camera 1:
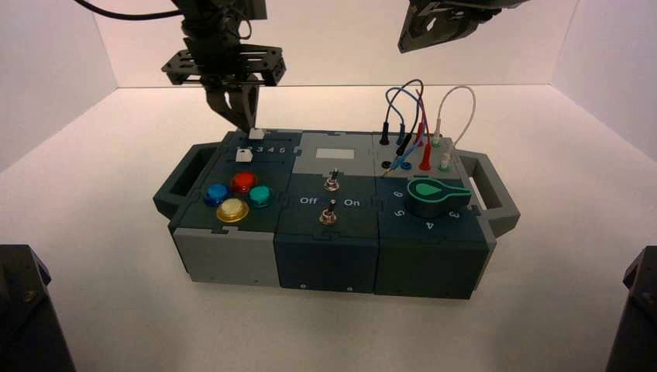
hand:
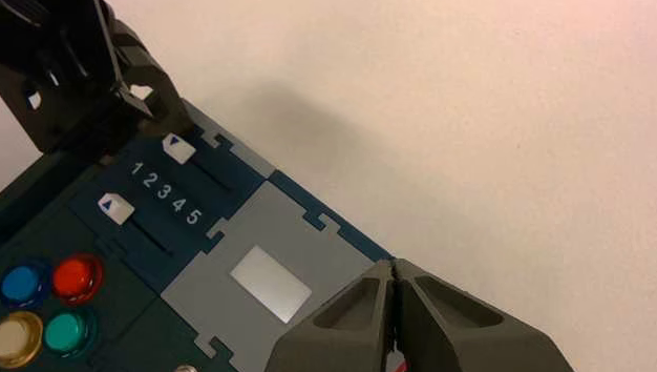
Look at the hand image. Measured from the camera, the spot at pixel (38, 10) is 8 inches away.
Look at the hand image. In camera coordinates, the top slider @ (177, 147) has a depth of 13 inches.
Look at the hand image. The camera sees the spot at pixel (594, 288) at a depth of 13 inches.
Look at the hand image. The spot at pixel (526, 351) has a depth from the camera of 3 inches.
